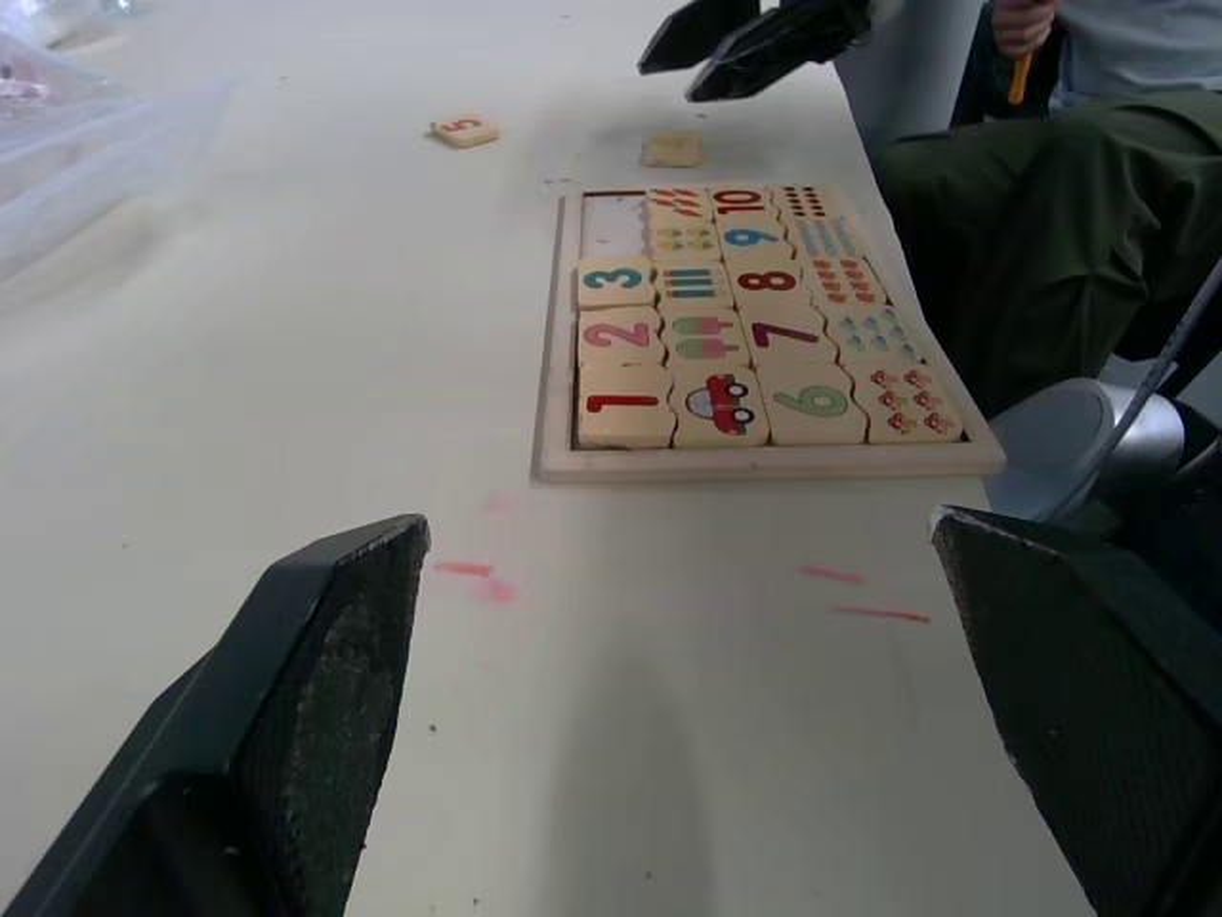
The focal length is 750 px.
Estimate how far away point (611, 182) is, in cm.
36.8
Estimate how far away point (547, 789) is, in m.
0.142
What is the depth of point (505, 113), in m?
0.448
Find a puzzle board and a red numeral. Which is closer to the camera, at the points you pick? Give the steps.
Puzzle board: at (732, 335), depth ≈ 25.3 cm
Red numeral: at (596, 402), depth ≈ 22.5 cm
Compare the depths: 22.5 < 25.3
Closer: red numeral
